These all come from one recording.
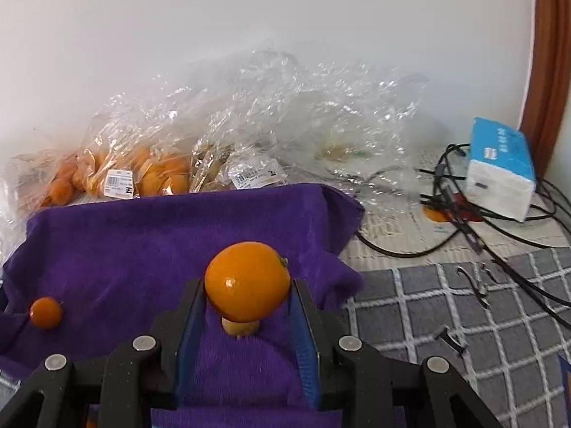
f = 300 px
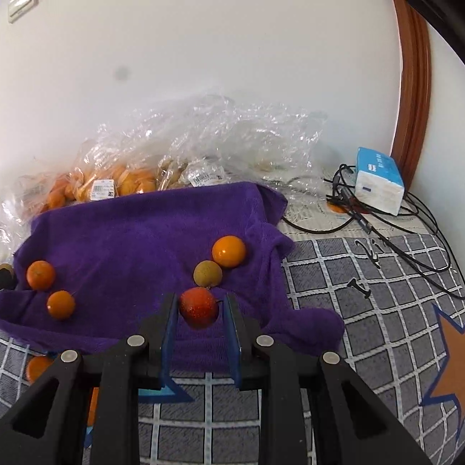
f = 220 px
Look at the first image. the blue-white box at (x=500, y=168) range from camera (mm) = 227
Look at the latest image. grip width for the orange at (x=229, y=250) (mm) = 35
